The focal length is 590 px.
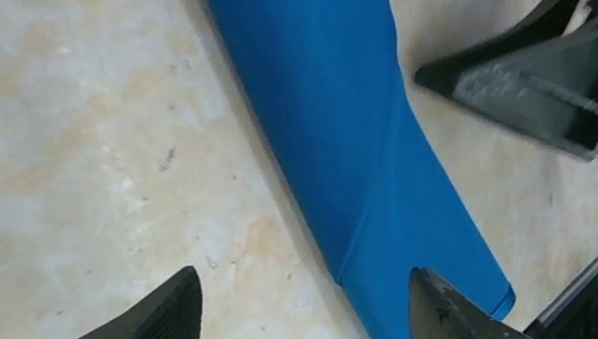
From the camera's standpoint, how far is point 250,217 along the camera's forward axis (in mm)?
276

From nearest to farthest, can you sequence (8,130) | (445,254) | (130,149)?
(8,130)
(130,149)
(445,254)

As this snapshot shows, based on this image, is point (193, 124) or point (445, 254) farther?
point (445, 254)

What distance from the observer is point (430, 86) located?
1.116ft

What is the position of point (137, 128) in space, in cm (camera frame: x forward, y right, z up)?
(23.9, -6.5, 1.6)

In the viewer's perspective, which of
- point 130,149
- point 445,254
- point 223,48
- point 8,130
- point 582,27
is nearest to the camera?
point 8,130

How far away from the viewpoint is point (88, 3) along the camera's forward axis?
8.84 inches

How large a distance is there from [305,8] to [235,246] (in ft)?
0.361

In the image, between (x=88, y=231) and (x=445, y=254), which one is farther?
(x=445, y=254)

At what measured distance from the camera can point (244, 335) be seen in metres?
0.278

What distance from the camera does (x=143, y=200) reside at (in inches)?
9.52

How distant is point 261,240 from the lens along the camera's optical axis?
28.2cm

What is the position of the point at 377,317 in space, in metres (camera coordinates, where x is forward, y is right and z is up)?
(0.309, 0.042, -0.080)

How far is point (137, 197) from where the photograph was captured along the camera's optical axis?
0.788 feet

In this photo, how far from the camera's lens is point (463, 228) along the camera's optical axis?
0.346 metres

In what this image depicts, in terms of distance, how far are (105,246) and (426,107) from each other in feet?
0.688

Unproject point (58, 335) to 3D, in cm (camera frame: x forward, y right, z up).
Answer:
(22.1, -9.2, -6.4)

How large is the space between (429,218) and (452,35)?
0.390 feet

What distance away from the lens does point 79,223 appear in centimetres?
22.5

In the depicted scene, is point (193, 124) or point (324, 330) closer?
point (193, 124)

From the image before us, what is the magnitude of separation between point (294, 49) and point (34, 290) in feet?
0.466

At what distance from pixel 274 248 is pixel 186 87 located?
0.292 feet

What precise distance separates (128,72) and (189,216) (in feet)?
0.214
